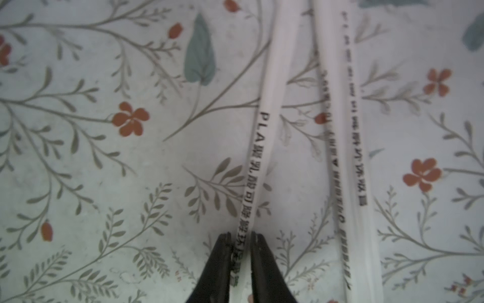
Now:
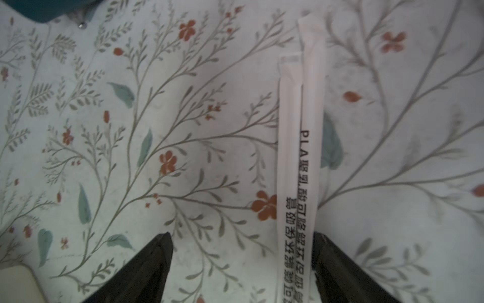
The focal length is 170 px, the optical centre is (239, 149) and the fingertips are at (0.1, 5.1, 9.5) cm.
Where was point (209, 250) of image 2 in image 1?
[58, 168]
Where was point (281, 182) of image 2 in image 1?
[148, 94]
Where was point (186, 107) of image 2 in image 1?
out of view
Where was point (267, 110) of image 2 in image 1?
[139, 2]
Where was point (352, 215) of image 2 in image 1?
[216, 135]
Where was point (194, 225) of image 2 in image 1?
[38, 138]
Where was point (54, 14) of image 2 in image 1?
out of view
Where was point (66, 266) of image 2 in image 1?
out of view
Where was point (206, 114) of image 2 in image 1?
out of view
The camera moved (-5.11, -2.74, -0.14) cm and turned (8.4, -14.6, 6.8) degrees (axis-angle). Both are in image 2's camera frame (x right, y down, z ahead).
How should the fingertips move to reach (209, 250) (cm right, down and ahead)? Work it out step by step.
Same point in image 1: (58, 168)
Lens distortion: small
Without the rotation = (58, 168) rotated by (-8.4, 14.6, -6.8) degrees = (132, 203)
Disparity in x = 132 - 209 = -77 px
Pixels from centre = 132 - 239 = -107 px
Depth = (focal length × move right - pixels from centre × move ahead) / disparity = (170 × (-5.11) - (-107) × (-0.14)) / (-77) = (-868.7 - 14.98) / (-77) = -883.68 / (-77) = 11.5 cm
Right of the camera ≈ -2.0 cm
Down from the camera ≈ 6.4 cm
Offset = (right, down, depth) - fingertips = (-2.0, 6.4, 11.5) - (0.1, 5.1, 9.5) = (-2.1, 1.3, 2.0) cm
Between the fingers? no
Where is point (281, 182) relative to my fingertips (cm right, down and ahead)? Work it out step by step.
Same point in image 1: (148, 94)
Lens distortion: small
Without the rotation = (148, 94) rotated by (-8.4, 14.6, -6.8) degrees = (196, 132)
Disparity in x = 196 - 281 = -85 px
Pixels from centre = 196 - 239 = -43 px
Depth = (focal length × move right - pixels from centre × move ahead) / disparity = (170 × (-5.11) - (-43) × (-0.14)) / (-85) = (-868.7 - 6.02) / (-85) = -874.72 / (-85) = 10.3 cm
Right of the camera = (x - centre x) × depth / focal length = (281 - 239) × 10.3 / 170 = 2.5 cm
Down from the camera = (y - centre y) × depth / focal length = (182 - 149) × 10.3 / 170 = 2.0 cm
Offset = (right, down, depth) - fingertips = (2.5, 2.0, 10.3) - (0.1, 5.1, 9.5) = (2.4, -3.1, 0.8) cm
Between the fingers? no
